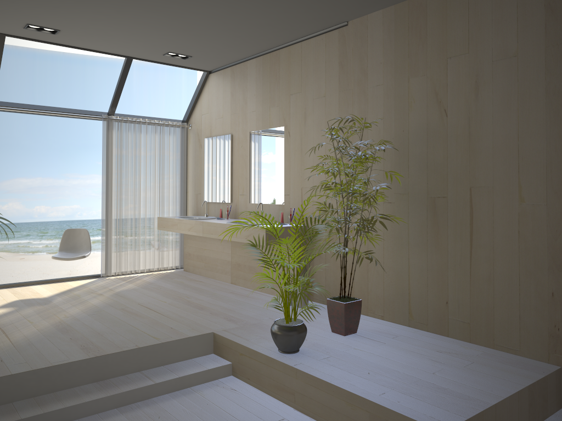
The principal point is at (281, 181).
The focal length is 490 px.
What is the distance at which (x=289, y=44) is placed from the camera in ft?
17.4

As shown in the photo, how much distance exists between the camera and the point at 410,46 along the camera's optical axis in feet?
13.4

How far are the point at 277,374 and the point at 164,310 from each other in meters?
1.71

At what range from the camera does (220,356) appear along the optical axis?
3.80 m

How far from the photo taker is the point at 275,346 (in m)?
3.53

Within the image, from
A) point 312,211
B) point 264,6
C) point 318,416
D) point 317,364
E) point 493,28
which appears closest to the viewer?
point 318,416

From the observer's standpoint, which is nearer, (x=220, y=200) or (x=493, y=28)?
(x=493, y=28)

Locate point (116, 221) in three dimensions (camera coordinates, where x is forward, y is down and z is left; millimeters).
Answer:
(6304, 524, 2133)

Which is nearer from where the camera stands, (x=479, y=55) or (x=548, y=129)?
(x=548, y=129)

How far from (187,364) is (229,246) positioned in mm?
2364

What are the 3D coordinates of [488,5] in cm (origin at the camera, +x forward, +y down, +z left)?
(356, -129, -152)

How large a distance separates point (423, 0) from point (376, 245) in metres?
2.12

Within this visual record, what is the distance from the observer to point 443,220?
3824 mm

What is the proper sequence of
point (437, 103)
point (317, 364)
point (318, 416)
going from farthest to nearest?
point (437, 103) → point (317, 364) → point (318, 416)

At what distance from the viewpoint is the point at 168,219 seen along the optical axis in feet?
20.8

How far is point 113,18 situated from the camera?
4587mm

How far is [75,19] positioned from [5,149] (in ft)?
39.0

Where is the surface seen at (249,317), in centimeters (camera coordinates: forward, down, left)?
(436, 122, 28)

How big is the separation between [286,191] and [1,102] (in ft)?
11.3

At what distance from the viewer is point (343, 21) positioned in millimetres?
4628

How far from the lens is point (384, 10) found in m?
4.31

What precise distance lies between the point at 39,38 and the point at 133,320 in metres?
3.18

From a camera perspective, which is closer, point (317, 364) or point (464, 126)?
point (317, 364)
